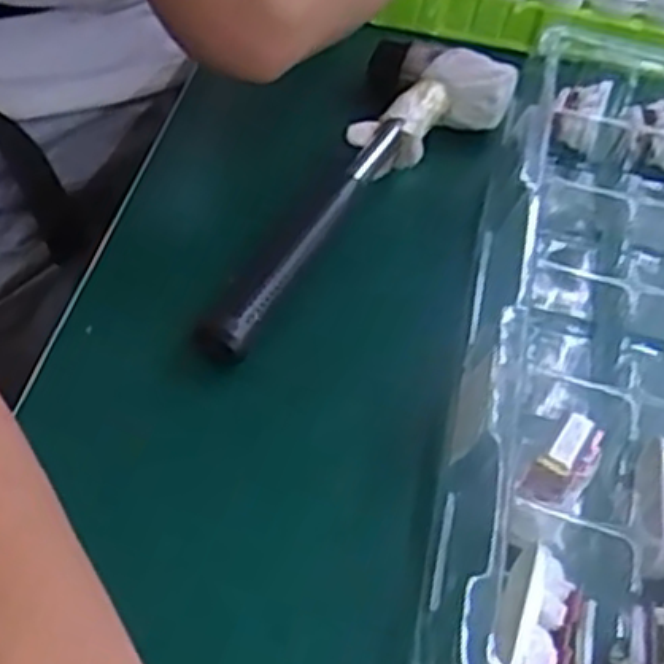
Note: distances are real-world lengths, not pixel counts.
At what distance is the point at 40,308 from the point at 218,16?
0.839 ft

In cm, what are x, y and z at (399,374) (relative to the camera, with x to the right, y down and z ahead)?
(2.7, 1.8, 43.1)

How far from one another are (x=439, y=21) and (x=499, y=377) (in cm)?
34.7

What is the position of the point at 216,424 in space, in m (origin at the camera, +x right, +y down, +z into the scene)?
(-0.047, 0.038, 0.402)

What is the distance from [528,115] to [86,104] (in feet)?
0.844

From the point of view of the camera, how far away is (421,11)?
0.661 m

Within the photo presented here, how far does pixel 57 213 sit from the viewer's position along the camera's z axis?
0.606 m

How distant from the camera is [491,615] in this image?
307 mm

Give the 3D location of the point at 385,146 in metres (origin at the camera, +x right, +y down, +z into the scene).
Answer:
(0.025, -0.093, 0.528)

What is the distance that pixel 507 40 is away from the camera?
2.179 feet

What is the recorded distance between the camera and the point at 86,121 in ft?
2.017

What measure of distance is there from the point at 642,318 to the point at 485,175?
0.132 m

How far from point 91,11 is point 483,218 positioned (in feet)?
0.868

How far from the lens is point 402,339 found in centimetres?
45.0

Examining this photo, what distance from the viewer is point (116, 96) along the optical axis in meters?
0.623

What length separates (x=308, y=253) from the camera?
1.503ft

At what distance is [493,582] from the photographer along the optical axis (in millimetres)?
316
